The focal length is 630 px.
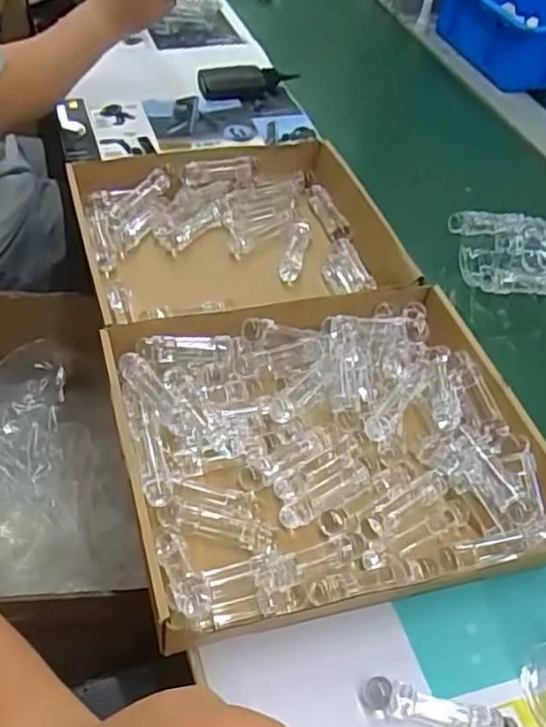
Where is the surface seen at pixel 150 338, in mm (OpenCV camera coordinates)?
(-107, -14, 550)

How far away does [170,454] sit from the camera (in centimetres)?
49.6

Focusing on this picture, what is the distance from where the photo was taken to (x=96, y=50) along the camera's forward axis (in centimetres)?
85.3

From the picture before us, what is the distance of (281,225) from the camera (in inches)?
28.69

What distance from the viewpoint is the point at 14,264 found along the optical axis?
85.7 centimetres

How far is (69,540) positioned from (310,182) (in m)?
0.51

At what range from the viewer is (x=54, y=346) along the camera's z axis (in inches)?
33.42

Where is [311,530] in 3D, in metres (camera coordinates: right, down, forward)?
(0.029, 0.135, 0.478)

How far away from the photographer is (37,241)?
869mm

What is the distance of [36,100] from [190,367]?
48.0 cm

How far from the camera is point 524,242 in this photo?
0.73 m

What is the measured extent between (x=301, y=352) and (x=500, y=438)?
0.595 feet

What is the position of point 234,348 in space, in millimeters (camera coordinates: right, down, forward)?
(-36, -5, 561)

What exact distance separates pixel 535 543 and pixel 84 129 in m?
0.77

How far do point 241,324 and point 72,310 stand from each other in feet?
1.12

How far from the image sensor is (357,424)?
1.736 feet

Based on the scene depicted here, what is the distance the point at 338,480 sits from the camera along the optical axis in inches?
19.60
